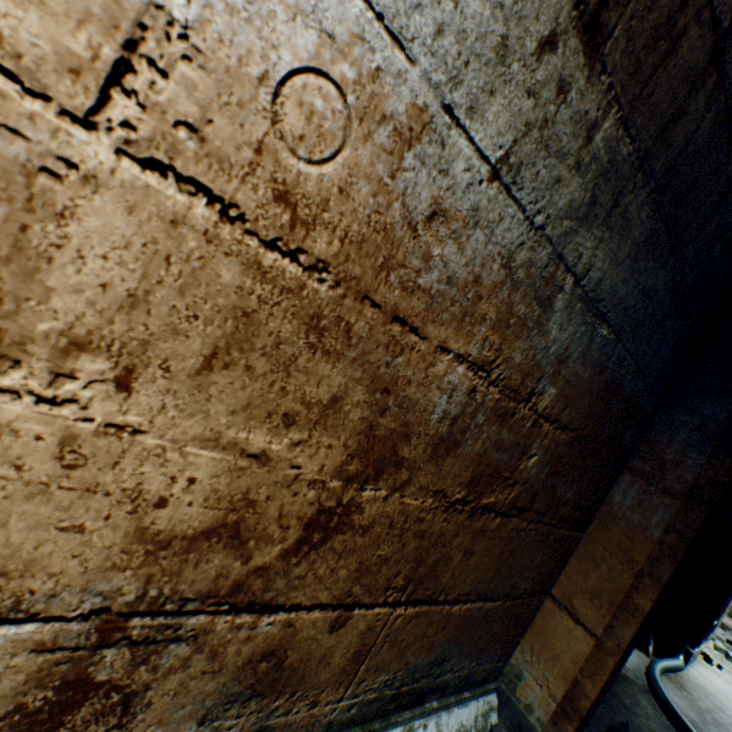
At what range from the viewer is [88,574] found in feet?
1.93

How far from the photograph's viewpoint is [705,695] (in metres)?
3.25

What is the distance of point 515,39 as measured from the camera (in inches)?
26.0

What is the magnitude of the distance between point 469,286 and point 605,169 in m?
0.47

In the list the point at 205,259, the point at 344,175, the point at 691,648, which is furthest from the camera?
the point at 691,648

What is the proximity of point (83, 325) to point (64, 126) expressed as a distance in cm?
21

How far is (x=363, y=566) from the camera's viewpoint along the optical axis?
36.9 inches

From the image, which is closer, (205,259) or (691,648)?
(205,259)

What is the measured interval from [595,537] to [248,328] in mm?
1768

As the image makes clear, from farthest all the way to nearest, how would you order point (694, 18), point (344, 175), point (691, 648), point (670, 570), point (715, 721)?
point (691, 648) → point (715, 721) → point (670, 570) → point (694, 18) → point (344, 175)

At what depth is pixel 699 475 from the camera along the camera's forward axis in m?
1.47

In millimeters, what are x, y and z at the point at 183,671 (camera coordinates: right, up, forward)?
(-346, -581, 753)

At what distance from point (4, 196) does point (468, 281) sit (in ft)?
2.30

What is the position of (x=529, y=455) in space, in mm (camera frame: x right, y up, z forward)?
(502, -272, 1190)

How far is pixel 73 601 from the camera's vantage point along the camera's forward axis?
592 millimetres

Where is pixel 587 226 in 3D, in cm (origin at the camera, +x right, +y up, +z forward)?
(54, 34, 95)

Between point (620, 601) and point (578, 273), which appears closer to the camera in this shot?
point (578, 273)

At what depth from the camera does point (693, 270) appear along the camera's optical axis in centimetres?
137

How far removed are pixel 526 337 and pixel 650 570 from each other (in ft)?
3.94

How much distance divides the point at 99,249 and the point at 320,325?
31 cm

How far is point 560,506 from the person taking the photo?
1.45 metres

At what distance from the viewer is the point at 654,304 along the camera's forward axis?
4.25 ft
